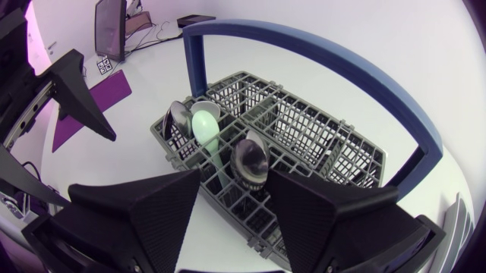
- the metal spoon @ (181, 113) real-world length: 0.036 metres.
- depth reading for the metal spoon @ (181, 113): 0.147 metres.
